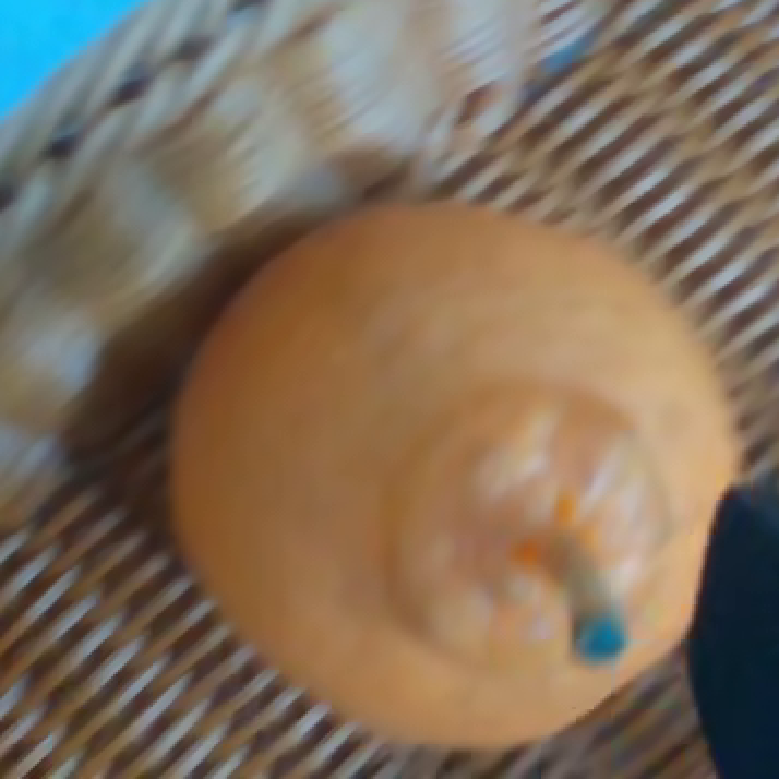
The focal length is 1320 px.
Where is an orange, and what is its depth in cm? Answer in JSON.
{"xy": [433, 474], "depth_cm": 17.1}
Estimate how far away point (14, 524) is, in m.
0.24
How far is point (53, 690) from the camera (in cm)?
23.6
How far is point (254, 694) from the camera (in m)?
0.24
